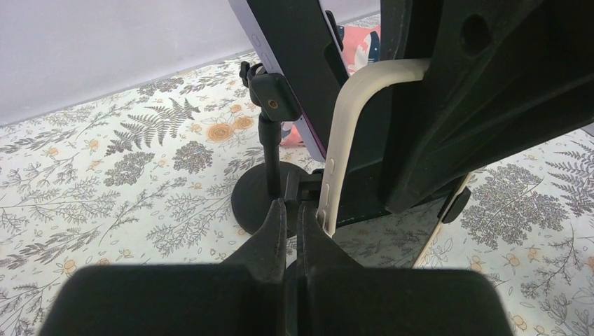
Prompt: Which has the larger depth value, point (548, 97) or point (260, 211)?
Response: Point (260, 211), by depth.

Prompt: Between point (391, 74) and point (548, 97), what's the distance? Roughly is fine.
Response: ~46mm

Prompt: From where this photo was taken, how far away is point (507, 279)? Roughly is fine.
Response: Roughly 335mm.

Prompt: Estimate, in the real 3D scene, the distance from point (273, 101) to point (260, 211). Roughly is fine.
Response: 197mm or so.

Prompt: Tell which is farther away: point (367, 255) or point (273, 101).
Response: Point (273, 101) lies farther out.

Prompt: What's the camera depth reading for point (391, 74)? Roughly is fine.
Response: 89mm from the camera.

